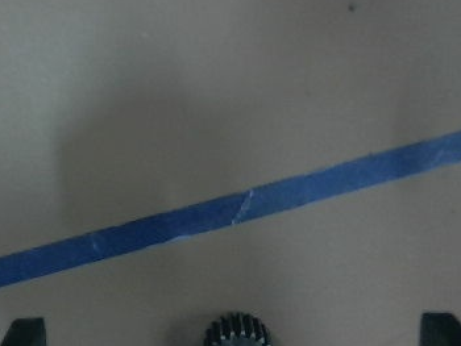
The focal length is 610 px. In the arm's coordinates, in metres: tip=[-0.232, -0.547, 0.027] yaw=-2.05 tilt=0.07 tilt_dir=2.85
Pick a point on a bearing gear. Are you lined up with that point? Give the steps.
Bearing gear: pixel (237, 344)
Going straight down, the gripper lands at: (219, 271)
Error right in the picture ≈ 0.005 m
Error up in the picture ≈ -0.021 m
Picture right, in the arm's axes = (cos(yaw), sin(yaw)) = (cos(-2.05), sin(-2.05)) = (-0.461, -0.887)
Picture up, in the arm's axes = (-sin(yaw), cos(yaw)) = (0.887, -0.461)
Move = error right * picture right + error up * picture up = 0.005 * (-0.461, -0.887) + (-0.021) * (0.887, -0.461) = (-0.021, 0.005) m
New position = tip + move = (-0.232, -0.547) + (-0.021, 0.005) = (-0.253, -0.542) m
Length of the move = sqrt((-0.021)^2 + 0.005^2) = 0.022 m
Lined up (within 0.02 m)? 0.022 >= 0.02, so no
